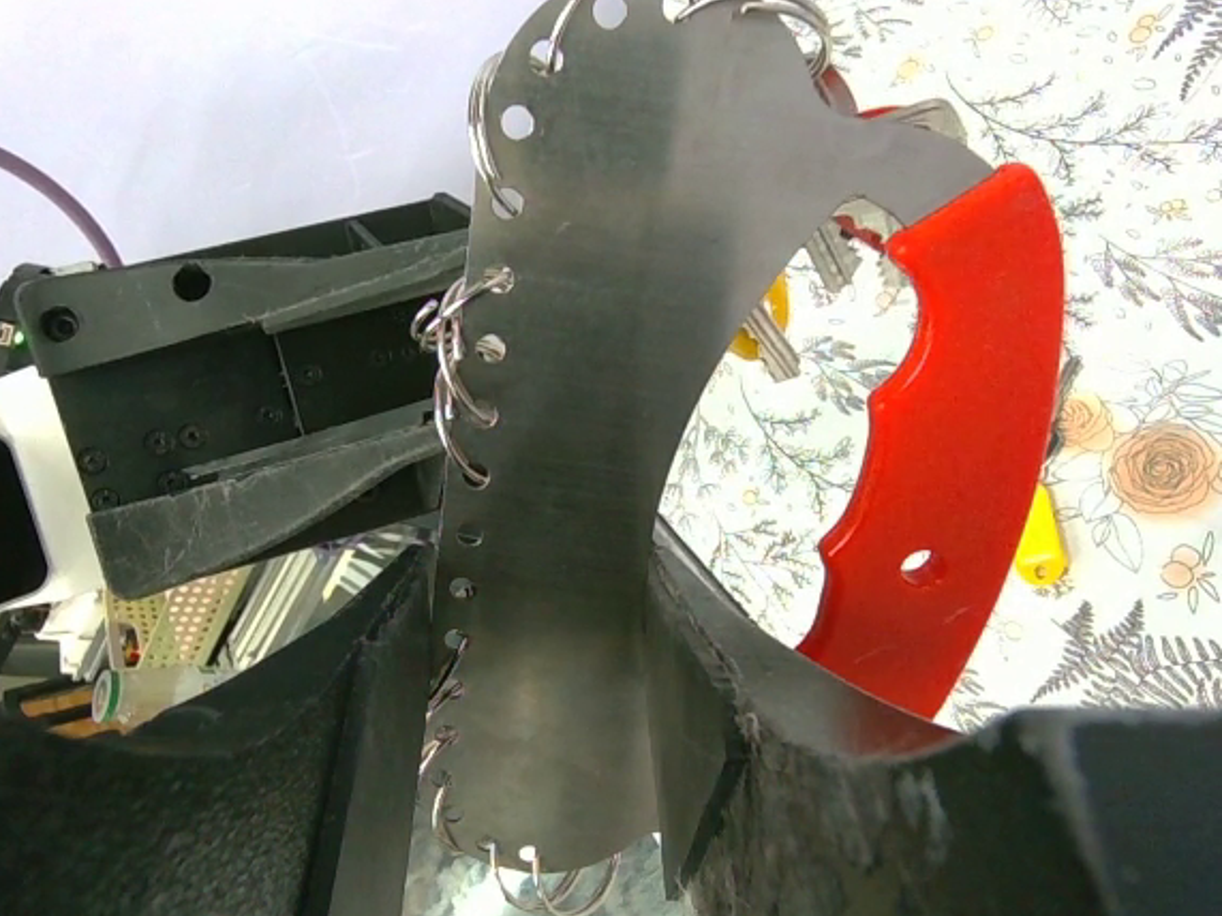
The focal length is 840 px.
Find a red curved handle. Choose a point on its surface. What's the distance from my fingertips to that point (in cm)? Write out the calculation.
Where the fingertips would meet: at (540, 561), depth ≈ 14.9 cm
Red curved handle: at (961, 416), depth ≈ 11.9 cm
Forward = object depth − fingertip depth = 11.9 − 14.9 = -3.0 cm
Right of the fingertips ≈ 6.0 cm
Down from the fingertips ≈ -2.4 cm
Total distance = √(forward² + right² + down²) = √((-3.0)² + 6.0² + (-2.4)²) = 7.1 cm
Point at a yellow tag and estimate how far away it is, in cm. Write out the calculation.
Location: (1039, 559)
Edge pixels: (1041, 484), (1041, 585)
Apparent size = 585 − 484 = 101 px
Physical size ≈ 4.5 cm
Distance = focal length × physical size ÷ apparent size = 840 × 4.5 ÷ 101 = 37.4 cm
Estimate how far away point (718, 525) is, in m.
0.505
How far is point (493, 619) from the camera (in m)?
0.135
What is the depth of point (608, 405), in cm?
12.2
